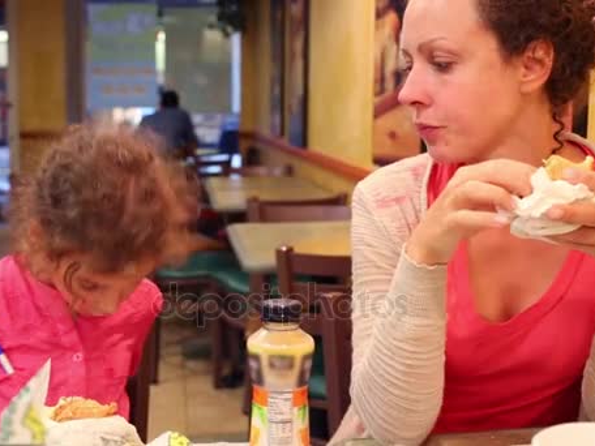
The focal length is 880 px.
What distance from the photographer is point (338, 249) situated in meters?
3.41

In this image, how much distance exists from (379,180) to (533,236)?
52cm

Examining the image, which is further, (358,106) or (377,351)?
(358,106)

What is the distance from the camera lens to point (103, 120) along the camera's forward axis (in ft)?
4.45

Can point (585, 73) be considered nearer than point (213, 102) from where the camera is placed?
Yes

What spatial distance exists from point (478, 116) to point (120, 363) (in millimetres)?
748

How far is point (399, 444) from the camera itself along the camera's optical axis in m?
1.26

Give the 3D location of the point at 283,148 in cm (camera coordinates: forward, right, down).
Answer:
(822, -13, -70)

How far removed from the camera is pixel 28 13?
9757 mm

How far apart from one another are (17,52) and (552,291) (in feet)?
30.4

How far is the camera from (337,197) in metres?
4.95

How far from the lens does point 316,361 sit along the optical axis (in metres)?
2.97

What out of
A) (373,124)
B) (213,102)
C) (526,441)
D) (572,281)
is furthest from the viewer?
(213,102)

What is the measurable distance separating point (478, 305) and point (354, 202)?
11.6 inches

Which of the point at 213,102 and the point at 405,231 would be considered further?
the point at 213,102

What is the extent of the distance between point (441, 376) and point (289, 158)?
6.84 meters

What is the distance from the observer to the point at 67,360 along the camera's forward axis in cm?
145

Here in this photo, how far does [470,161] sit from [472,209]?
0.81 feet

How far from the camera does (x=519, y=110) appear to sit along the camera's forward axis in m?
1.38

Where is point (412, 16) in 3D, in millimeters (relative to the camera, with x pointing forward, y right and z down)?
(1334, 174, -312)

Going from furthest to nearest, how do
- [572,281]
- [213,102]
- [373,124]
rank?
1. [213,102]
2. [373,124]
3. [572,281]

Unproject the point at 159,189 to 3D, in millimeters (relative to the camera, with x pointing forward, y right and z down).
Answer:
(1215, -190, -46)

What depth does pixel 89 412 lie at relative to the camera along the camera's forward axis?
102 cm
